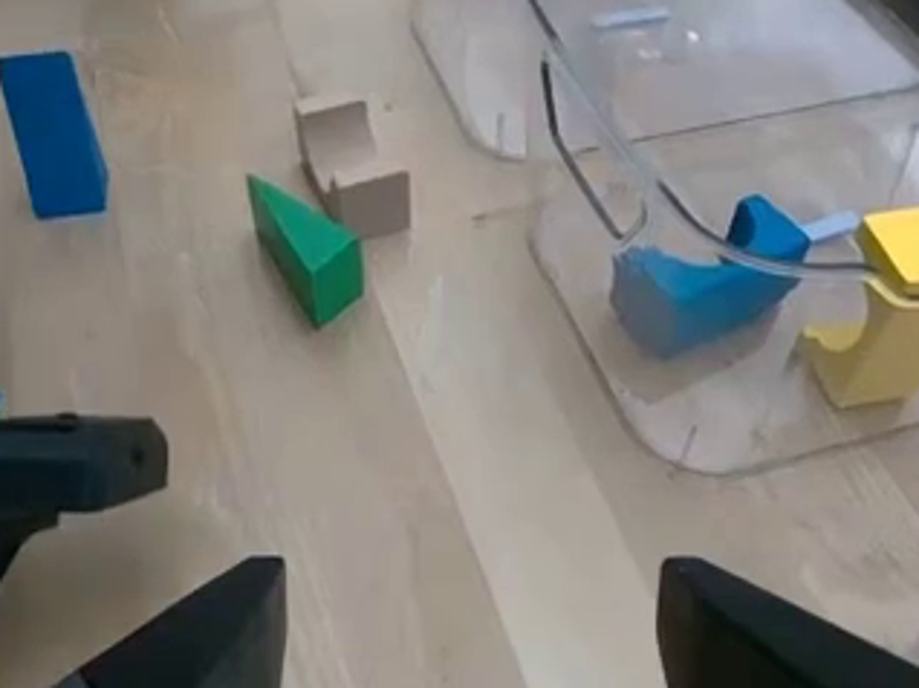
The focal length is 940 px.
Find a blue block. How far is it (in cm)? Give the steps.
Pixel: (53, 131)
Opposite edges: (35, 55), (76, 215)
Apparent size = √((76 - 35)² + (215 - 55)²) = 165 px
Physical size ≈ 6.4 cm
Distance from the camera = focal length × physical size / apparent size = 940 × 6.4 / 165 = 36.5 cm
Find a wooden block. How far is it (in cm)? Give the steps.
Pixel: (310, 247)
Opposite edges: (276, 189), (348, 304)
Apparent size = √((348 - 276)² + (304 - 189)²) = 136 px
Physical size ≈ 5.2 cm
Distance from the camera = focal length × physical size / apparent size = 940 × 5.2 / 136 = 35.9 cm
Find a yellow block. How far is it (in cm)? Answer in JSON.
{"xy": [877, 357], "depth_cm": 30.6}
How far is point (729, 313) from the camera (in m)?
0.339
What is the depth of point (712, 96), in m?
0.431
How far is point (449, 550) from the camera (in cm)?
29.8
